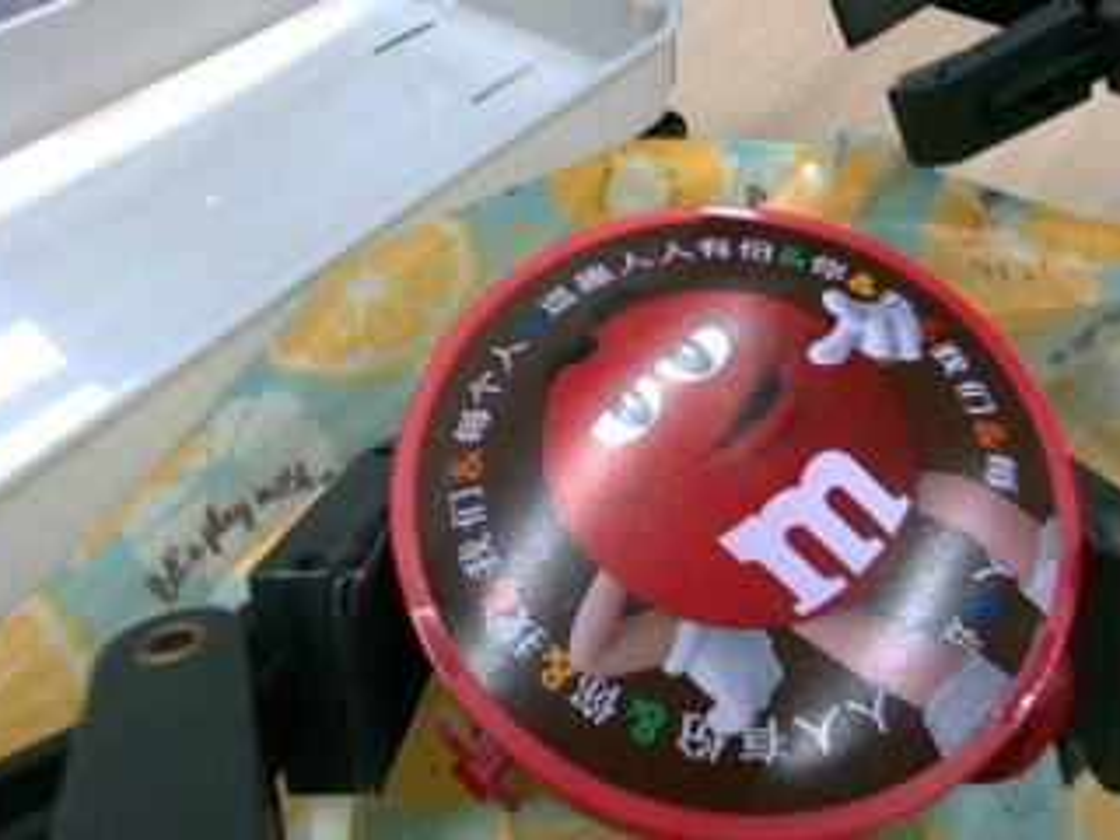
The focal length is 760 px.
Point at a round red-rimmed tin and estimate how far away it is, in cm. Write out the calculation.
Location: (736, 505)
Opposite edges: (393, 523), (1076, 523)
Apparent size = 1076 − 393 = 683 px
True size ≈ 6.5 cm
Depth = focal length × true size ÷ apparent size = 760 × 6.5 ÷ 683 = 7.2 cm
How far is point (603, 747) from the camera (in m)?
0.064
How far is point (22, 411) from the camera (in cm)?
22.3
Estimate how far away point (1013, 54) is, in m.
0.160
